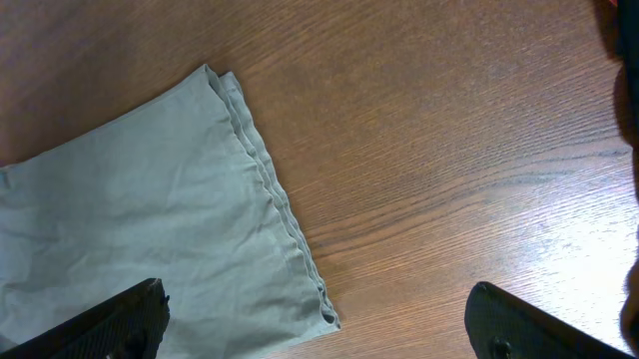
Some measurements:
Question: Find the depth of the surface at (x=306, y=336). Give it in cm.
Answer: The range from the camera to the surface at (x=306, y=336) is 31.4 cm.

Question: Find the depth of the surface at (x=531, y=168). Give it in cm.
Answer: The range from the camera to the surface at (x=531, y=168) is 24.4 cm.

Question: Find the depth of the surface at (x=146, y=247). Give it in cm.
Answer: The range from the camera to the surface at (x=146, y=247) is 33.7 cm.

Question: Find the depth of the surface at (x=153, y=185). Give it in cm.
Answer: The range from the camera to the surface at (x=153, y=185) is 32.1 cm.

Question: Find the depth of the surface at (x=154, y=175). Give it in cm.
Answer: The range from the camera to the surface at (x=154, y=175) is 31.8 cm.

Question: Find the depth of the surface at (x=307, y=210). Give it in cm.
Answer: The range from the camera to the surface at (x=307, y=210) is 29.0 cm.

